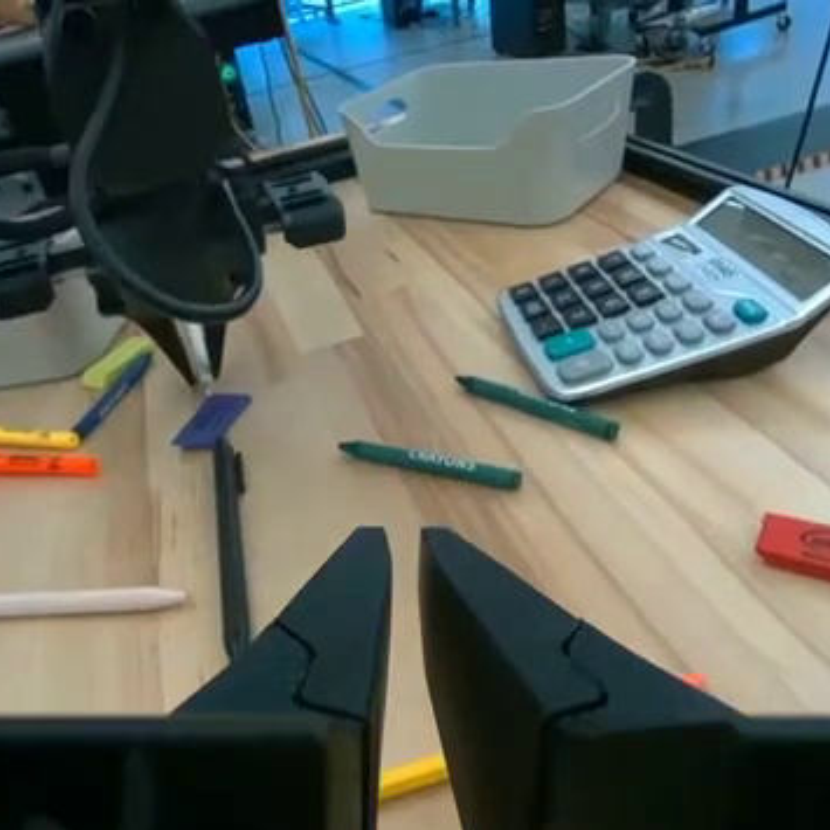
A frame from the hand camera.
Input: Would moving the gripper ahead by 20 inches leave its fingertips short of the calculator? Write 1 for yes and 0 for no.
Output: 0
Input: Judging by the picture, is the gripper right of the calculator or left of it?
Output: left
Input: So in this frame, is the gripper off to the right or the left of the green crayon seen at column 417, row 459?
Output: left
